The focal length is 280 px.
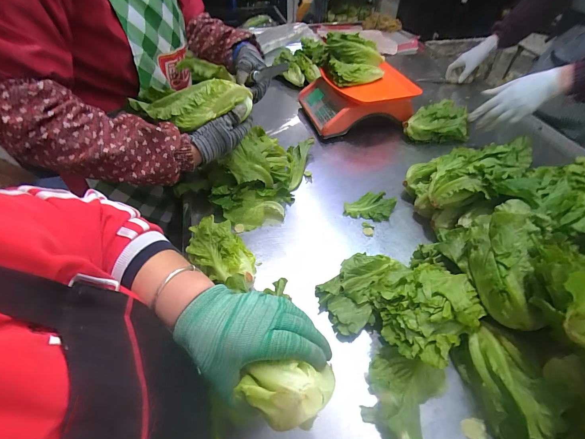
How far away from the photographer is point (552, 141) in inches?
34.57

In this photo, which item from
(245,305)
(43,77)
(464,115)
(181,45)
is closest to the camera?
(245,305)

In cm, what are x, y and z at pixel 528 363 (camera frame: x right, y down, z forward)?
(31.8, 19.4, 36.9)

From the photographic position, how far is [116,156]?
412 millimetres

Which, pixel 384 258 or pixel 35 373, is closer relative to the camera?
pixel 35 373

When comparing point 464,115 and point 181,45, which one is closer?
point 181,45

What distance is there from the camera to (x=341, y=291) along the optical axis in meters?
0.474

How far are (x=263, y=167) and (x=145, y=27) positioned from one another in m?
0.326

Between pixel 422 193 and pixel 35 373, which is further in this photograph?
pixel 422 193

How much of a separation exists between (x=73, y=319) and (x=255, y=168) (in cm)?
47.9

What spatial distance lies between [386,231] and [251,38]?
505 millimetres

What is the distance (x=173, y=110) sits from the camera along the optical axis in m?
0.473

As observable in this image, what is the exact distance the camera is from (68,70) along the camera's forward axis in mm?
417

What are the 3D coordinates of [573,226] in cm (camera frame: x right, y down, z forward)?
(40.5, 1.0, 39.7)

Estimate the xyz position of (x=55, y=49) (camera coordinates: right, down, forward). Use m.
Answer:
(-0.318, -0.228, 0.381)

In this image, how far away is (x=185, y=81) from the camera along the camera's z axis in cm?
63.7

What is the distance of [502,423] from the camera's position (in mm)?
361

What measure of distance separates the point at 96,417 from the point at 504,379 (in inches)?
17.30

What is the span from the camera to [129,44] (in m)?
0.463

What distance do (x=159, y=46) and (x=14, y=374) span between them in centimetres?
56.4

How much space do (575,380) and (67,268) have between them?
54.1 cm

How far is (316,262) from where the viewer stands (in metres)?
0.558

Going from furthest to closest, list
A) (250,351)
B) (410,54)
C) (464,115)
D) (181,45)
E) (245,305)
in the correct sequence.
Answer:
(410,54) → (464,115) → (181,45) → (245,305) → (250,351)
